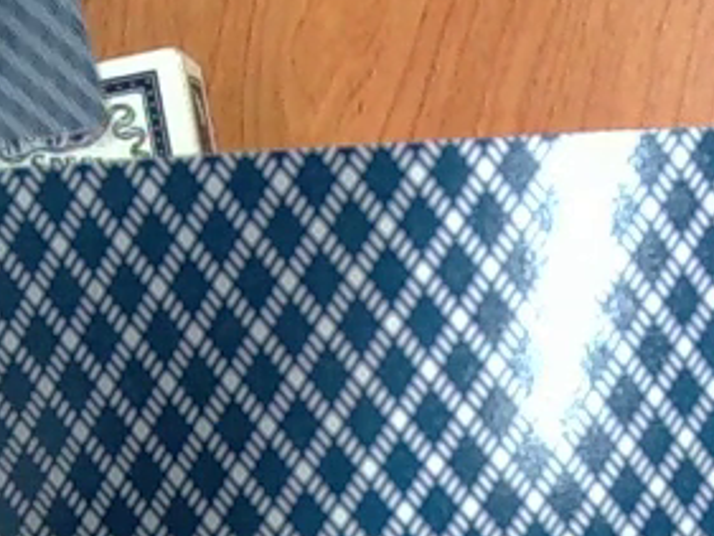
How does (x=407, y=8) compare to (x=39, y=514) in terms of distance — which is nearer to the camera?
(x=39, y=514)

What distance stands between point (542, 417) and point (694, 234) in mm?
16

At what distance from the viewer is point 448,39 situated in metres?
0.23

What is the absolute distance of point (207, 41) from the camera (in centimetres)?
23.3

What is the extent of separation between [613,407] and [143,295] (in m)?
0.03

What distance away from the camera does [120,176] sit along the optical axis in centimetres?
6.9

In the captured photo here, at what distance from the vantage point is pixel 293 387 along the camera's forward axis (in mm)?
68

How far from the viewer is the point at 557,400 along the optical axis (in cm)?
6.7

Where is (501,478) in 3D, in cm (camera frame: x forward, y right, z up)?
(6.7, 1.0, -1.4)

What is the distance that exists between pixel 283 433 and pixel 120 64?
16.2 cm

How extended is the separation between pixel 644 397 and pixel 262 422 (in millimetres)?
26

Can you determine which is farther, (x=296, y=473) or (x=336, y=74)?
(x=336, y=74)

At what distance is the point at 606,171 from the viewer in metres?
0.07

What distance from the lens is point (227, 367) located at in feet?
0.22

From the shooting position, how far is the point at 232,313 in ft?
0.22

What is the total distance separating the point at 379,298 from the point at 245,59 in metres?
0.17

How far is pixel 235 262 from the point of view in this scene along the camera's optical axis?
0.07 meters

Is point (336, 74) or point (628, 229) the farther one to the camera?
point (336, 74)

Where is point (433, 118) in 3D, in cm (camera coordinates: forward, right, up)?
(22.6, 1.8, 3.4)

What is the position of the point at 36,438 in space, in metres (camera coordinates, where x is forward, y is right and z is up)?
(0.070, -0.022, -0.012)
